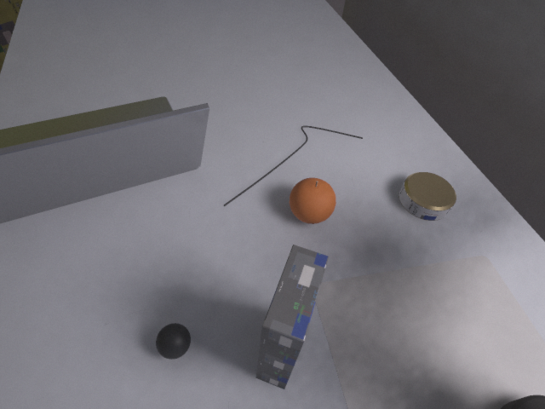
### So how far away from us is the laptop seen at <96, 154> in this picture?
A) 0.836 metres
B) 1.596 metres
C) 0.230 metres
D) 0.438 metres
D) 0.438 metres

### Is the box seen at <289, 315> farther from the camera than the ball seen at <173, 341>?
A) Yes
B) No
B) No

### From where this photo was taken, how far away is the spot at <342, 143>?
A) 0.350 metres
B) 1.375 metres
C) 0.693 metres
C) 0.693 metres

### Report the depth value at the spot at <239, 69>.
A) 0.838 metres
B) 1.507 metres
A) 0.838 metres

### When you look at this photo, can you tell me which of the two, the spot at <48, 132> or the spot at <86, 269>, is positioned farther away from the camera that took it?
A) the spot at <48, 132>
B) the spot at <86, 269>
A) the spot at <48, 132>

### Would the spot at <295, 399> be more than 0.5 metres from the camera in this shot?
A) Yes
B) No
B) No

